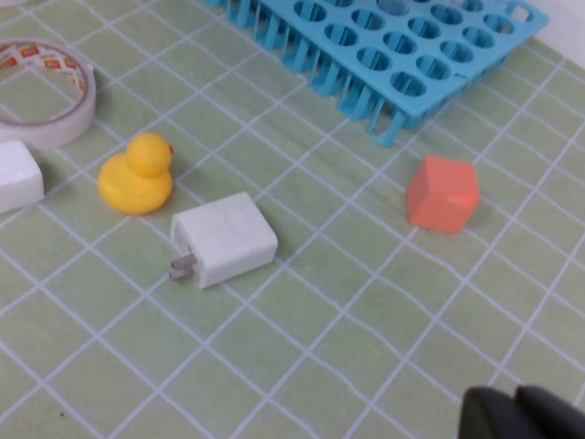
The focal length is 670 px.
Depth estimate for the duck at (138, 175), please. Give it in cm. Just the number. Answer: 43.6
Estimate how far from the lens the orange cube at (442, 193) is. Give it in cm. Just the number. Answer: 46.2
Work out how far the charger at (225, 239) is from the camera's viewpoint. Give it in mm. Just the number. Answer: 415
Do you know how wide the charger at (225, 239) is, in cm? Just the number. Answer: 5.7
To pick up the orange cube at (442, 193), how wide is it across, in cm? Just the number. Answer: 5.0
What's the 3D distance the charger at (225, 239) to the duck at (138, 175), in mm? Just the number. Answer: 73
